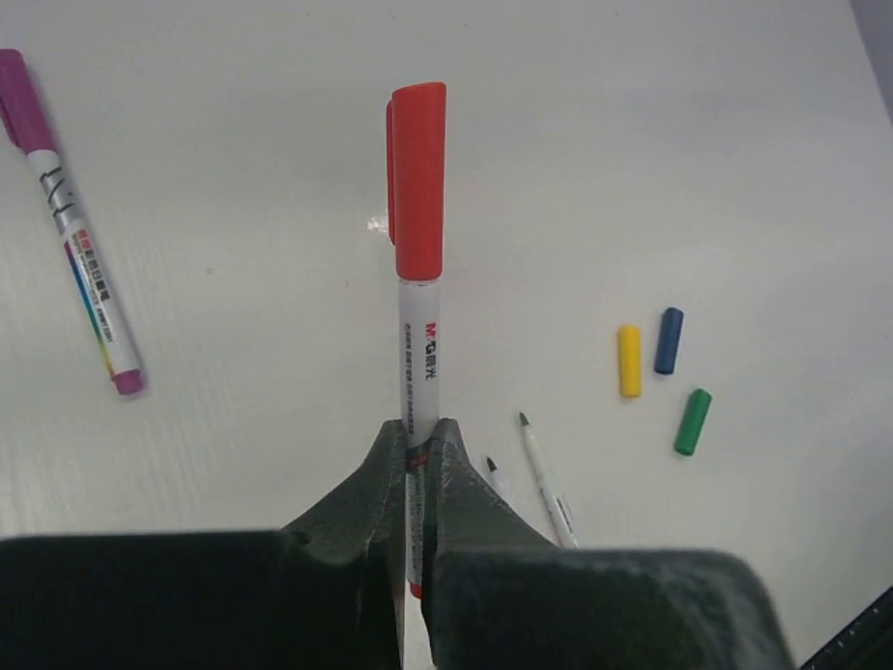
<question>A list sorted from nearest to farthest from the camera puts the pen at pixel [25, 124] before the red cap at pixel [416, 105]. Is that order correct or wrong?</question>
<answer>Wrong.</answer>
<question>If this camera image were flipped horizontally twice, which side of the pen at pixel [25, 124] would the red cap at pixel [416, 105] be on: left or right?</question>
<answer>Right.</answer>
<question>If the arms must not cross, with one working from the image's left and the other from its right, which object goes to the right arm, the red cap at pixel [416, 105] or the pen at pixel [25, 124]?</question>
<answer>The red cap.</answer>
